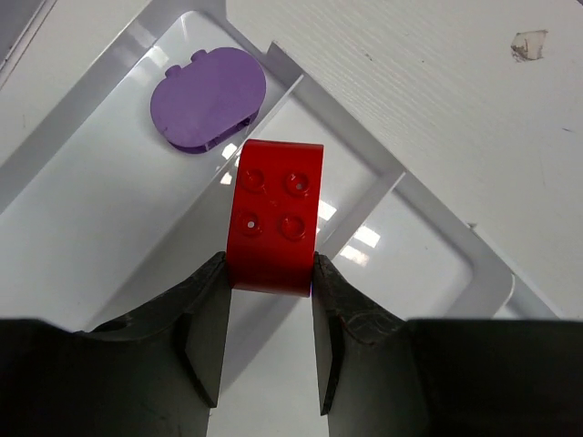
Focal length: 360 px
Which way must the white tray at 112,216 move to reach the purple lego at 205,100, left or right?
right

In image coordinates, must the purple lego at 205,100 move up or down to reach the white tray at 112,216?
down

